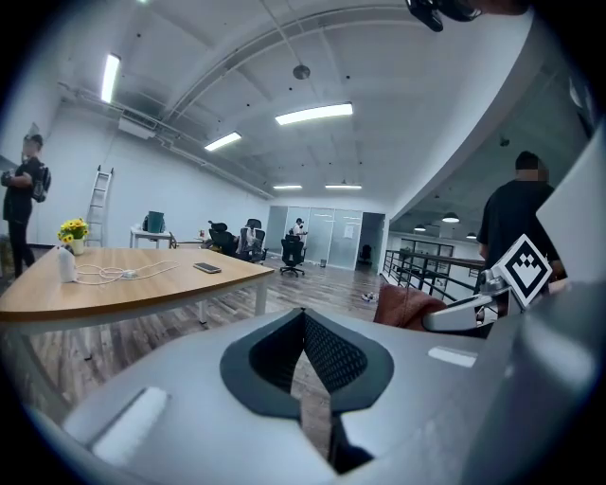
Prompt: Which is further off, the spot at pixel (391, 169) or the spot at pixel (342, 242)?
Response: the spot at pixel (342, 242)

Prompt: How far back from the lens is the spot at pixel (241, 263) (feet)?
Response: 3.0 ft

Prompt: Along the viewing direction, how far away is the spot at pixel (367, 199) (feet)?
Response: 16.8 ft

Prompt: how far is the spot at pixel (342, 242) from the spot at pixel (190, 143) in real life
Measure in feet.
Response: 19.3 ft

